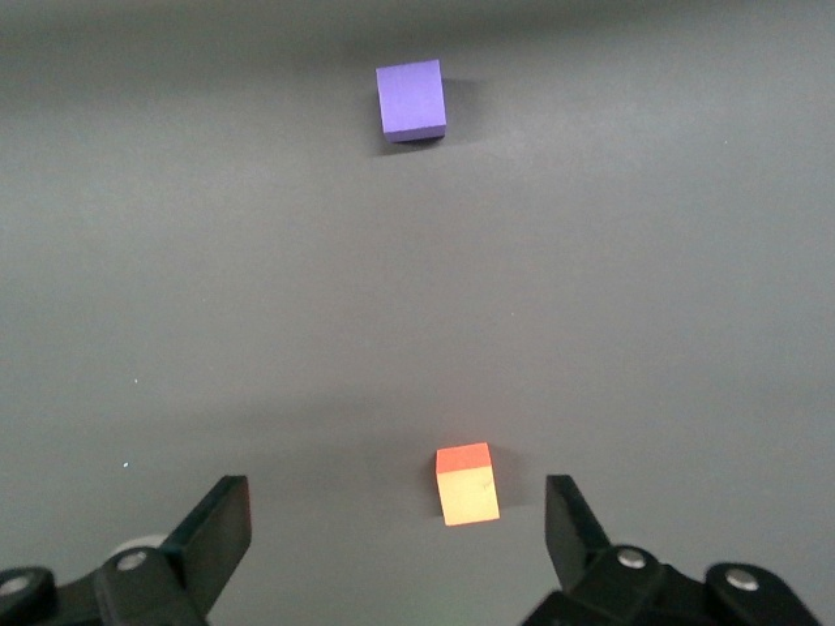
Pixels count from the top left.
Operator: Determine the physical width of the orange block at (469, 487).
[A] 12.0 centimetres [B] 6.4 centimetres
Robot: B
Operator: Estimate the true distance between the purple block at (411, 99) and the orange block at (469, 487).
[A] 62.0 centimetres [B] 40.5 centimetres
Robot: B
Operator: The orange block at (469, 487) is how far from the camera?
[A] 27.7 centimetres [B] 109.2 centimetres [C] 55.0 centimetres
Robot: C
